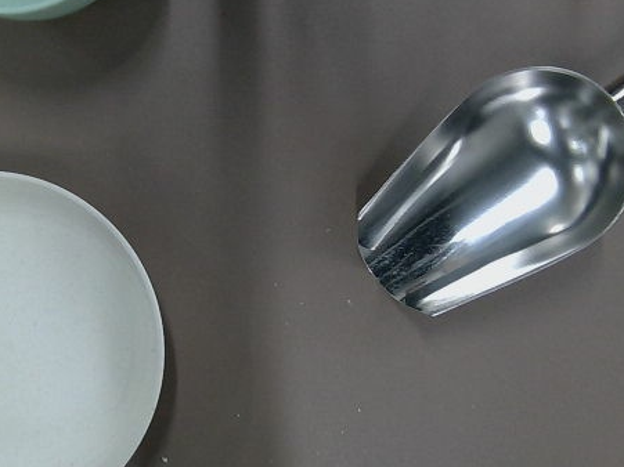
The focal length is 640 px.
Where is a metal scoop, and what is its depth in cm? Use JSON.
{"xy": [498, 194], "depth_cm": 33.9}
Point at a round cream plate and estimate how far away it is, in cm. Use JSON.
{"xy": [3, 348], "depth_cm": 37.3}
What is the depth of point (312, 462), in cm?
37.0
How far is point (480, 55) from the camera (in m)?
0.35
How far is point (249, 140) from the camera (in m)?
0.36
